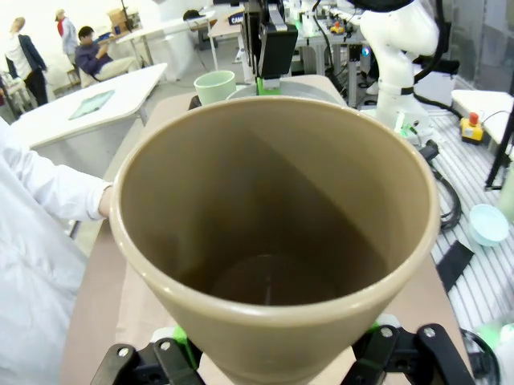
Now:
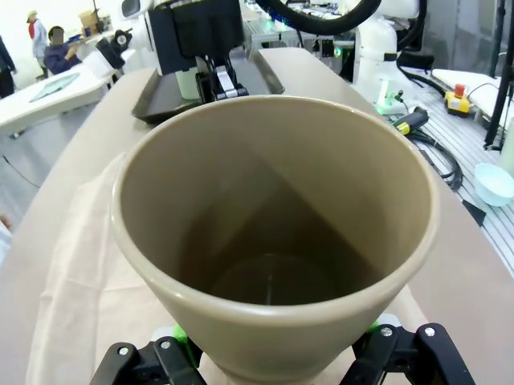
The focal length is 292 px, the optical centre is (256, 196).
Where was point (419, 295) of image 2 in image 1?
hidden
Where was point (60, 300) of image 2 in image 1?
[136, 333]
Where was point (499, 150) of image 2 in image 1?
[500, 189]
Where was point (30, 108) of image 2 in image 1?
[71, 128]
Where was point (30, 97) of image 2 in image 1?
[68, 114]
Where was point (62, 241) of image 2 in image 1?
[127, 283]
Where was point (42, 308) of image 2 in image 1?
[118, 335]
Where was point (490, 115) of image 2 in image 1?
[501, 145]
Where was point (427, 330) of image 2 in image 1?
on the gripper
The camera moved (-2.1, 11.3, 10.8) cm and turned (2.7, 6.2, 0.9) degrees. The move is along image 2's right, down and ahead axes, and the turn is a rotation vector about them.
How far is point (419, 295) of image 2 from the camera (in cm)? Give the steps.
Same point in image 1: hidden, so can't triangulate
Depth by eye ≈ 22.0 cm
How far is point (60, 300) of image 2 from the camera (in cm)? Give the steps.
Same point in image 1: (136, 333)
Lens distortion: too large to triangulate
Depth by eye ≈ 21.1 cm
